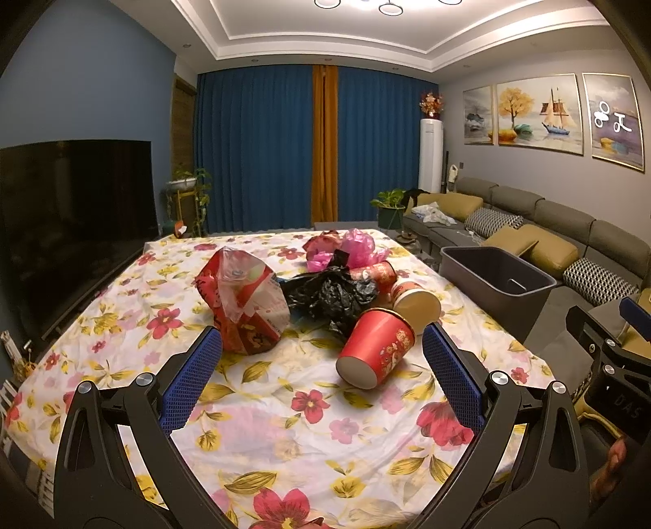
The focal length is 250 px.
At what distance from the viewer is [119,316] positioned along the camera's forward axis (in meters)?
0.34

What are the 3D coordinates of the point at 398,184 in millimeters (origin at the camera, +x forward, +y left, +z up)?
(3455, -1127, 1119)

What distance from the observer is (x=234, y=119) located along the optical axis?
2.83 meters

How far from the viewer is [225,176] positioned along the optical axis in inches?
121.55

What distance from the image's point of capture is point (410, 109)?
3.06m

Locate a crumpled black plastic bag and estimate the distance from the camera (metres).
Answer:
[332,295], 0.358 metres

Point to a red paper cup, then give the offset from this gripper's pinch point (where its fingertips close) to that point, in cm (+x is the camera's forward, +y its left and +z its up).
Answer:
(376,350), offset (12.3, -5.9, -6.4)

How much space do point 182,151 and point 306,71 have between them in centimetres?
199.6

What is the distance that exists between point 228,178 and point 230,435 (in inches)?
134.33

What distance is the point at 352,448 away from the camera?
17.6 centimetres

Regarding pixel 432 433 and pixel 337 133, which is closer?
pixel 432 433

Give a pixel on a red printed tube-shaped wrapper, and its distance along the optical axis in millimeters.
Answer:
(374, 275), 417 millimeters

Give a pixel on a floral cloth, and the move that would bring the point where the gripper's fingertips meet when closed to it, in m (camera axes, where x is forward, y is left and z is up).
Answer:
(285, 407), offset (0.092, 0.039, -0.118)

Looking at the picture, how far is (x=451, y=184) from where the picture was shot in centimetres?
315.8

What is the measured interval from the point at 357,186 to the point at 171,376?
139.75 inches

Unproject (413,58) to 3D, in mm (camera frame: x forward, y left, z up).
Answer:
(2410, -1248, 2765)

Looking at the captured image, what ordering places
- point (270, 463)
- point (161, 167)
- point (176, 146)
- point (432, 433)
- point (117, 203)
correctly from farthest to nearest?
point (176, 146) > point (161, 167) > point (117, 203) > point (432, 433) > point (270, 463)

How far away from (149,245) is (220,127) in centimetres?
288.9

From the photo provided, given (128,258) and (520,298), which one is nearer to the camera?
(520,298)

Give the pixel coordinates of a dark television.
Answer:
[73, 228]

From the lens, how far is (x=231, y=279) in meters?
0.28

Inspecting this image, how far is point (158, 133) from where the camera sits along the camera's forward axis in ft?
5.89
